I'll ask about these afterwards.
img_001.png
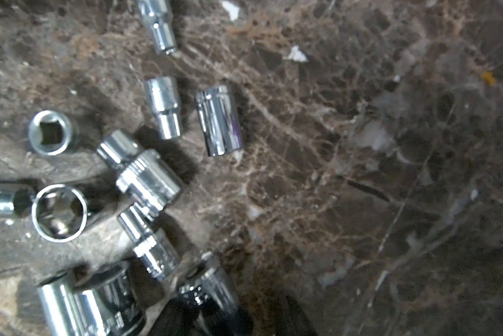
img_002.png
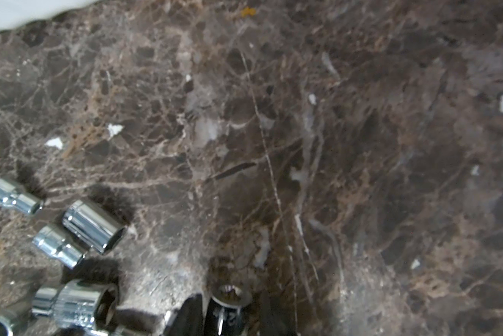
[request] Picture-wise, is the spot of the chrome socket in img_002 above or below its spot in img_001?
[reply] below
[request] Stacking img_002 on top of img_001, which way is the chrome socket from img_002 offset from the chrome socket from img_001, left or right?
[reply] left
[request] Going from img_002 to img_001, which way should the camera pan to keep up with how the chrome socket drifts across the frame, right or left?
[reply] right
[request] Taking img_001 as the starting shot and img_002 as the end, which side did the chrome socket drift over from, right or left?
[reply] right
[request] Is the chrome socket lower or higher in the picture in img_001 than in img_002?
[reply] higher
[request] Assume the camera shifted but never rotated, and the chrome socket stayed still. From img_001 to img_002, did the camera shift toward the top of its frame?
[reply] yes
